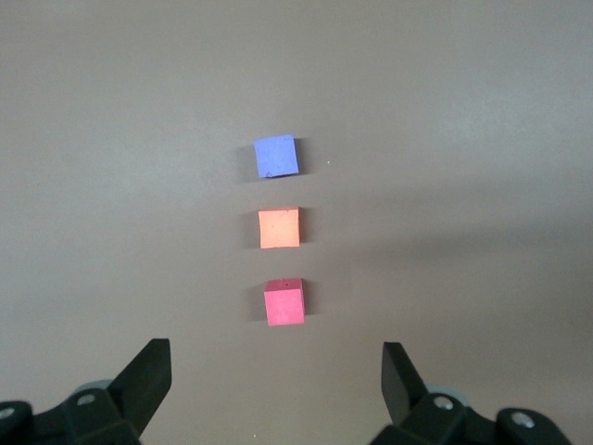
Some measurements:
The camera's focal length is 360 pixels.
foreground pick, the point at (x=343, y=292) vs the purple cube at (x=276, y=154)	The purple cube at (x=276, y=154).
